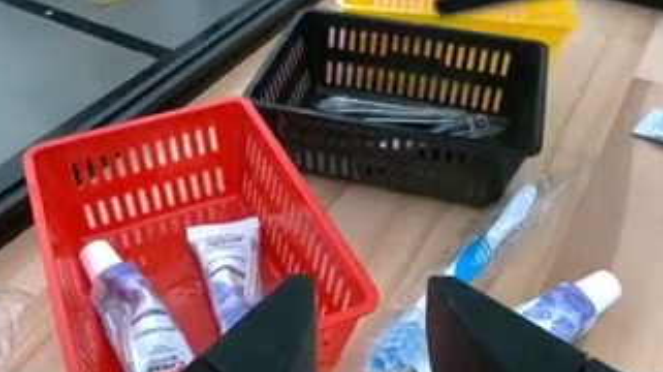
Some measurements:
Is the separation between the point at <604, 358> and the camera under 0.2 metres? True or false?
false
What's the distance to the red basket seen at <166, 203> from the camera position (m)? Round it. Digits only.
0.35
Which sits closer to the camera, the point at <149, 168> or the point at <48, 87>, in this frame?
point at <149, 168>
